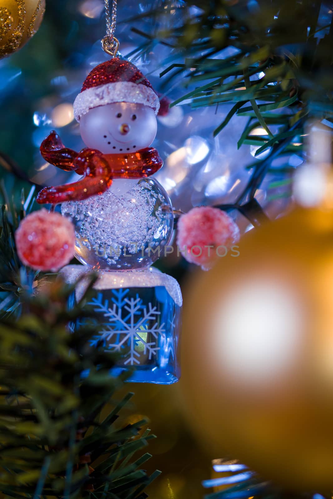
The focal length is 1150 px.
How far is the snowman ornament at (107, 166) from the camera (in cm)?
33.9
